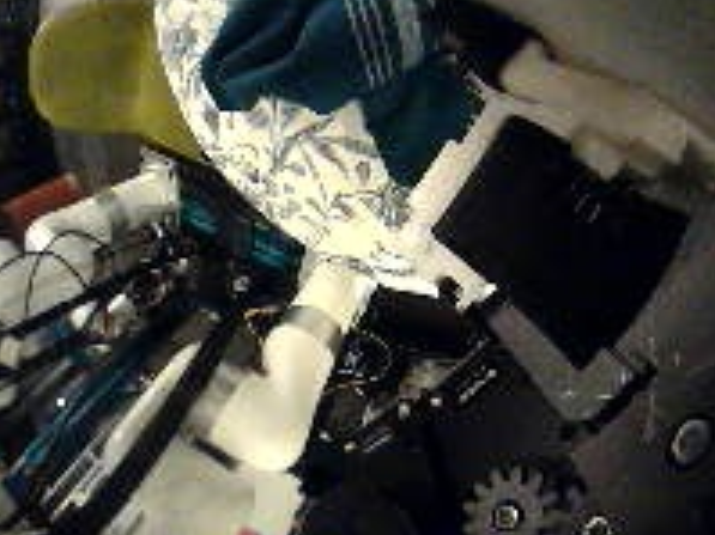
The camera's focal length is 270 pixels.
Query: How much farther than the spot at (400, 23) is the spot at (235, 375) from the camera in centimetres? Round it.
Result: 16 cm
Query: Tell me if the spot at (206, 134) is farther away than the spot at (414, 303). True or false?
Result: false
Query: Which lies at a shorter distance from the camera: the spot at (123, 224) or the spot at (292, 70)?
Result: the spot at (292, 70)
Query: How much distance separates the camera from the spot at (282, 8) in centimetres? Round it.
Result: 14 cm
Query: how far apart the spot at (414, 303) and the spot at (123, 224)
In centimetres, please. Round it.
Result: 136 cm
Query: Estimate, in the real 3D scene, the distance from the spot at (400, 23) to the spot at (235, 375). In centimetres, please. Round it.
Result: 35 cm
